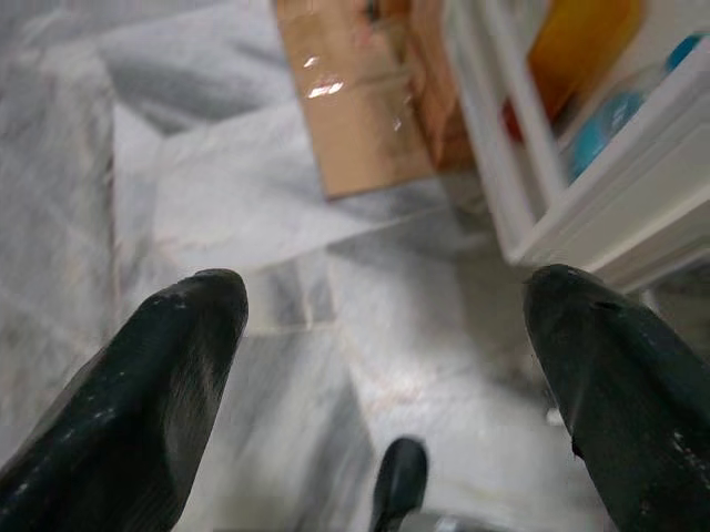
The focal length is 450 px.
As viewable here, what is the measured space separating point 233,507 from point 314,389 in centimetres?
19.7

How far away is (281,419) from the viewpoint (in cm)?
67.7

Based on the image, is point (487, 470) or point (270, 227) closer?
point (487, 470)

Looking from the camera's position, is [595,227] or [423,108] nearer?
[595,227]

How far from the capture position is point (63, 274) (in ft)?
2.58

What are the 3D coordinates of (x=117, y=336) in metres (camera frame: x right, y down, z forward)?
(-0.035, 0.011, 0.066)

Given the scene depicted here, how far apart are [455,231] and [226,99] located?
0.52 metres

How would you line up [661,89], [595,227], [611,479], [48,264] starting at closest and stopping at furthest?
[611,479]
[661,89]
[595,227]
[48,264]

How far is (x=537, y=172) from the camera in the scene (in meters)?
0.38

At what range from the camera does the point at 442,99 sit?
2.414 feet

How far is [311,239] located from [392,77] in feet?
1.25

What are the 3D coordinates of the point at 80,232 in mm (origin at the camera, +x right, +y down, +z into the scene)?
(-501, -57, 813)

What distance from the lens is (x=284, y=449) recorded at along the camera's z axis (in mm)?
662

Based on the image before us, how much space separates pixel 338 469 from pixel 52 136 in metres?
0.82

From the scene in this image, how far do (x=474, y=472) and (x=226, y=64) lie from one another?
87.3cm

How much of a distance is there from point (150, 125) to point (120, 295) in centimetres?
34.2

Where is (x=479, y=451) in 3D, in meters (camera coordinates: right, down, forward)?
(0.179, 0.275, 0.655)

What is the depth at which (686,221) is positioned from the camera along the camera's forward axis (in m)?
0.32

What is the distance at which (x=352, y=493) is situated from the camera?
25.21 inches

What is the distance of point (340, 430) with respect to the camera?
671 mm

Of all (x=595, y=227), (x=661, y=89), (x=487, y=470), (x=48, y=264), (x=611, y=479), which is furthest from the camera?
(x=48, y=264)

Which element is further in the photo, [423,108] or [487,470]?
[423,108]

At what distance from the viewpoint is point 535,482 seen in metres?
0.64
